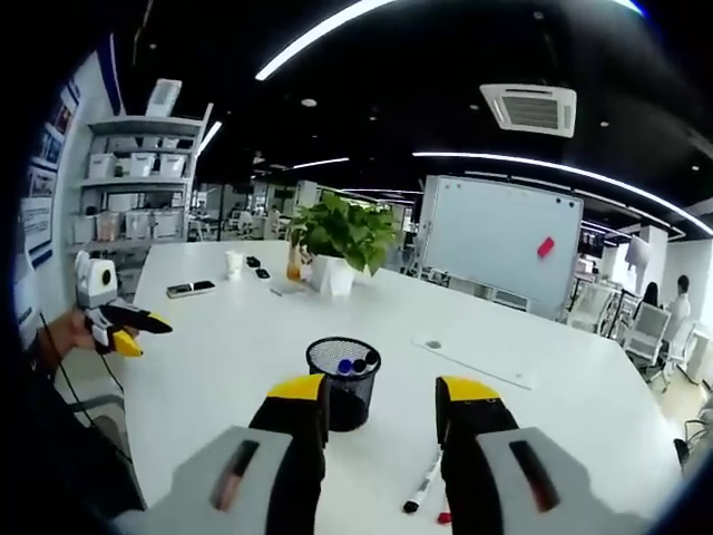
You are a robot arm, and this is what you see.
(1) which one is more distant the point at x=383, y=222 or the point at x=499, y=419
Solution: The point at x=383, y=222.
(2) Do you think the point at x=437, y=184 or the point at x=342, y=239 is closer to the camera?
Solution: The point at x=342, y=239.
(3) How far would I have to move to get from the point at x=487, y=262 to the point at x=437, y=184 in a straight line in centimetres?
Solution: 57.3 centimetres.
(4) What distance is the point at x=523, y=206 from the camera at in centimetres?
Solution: 103.8 centimetres.
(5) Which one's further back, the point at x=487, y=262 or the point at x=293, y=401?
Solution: The point at x=487, y=262.
